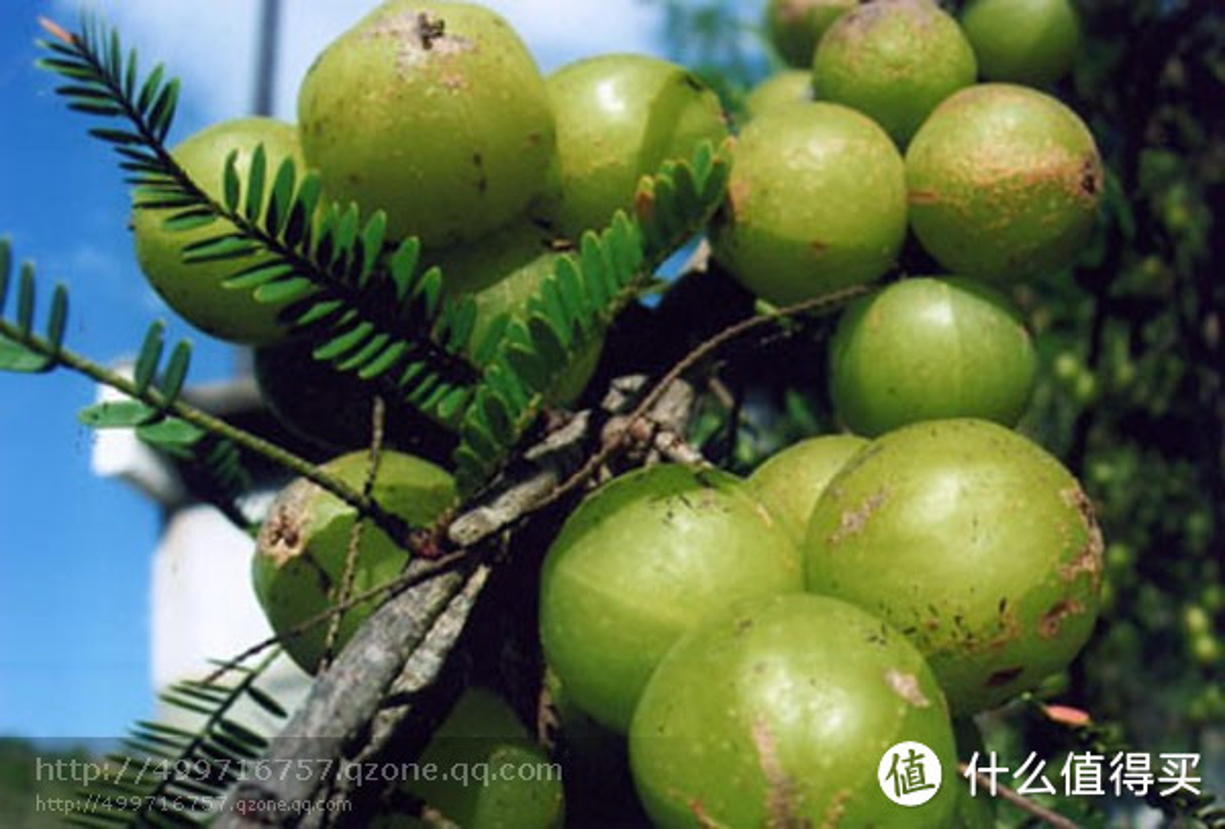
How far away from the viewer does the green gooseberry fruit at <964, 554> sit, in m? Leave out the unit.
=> 0.197
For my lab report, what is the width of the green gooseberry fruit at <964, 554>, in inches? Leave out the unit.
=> 1.1
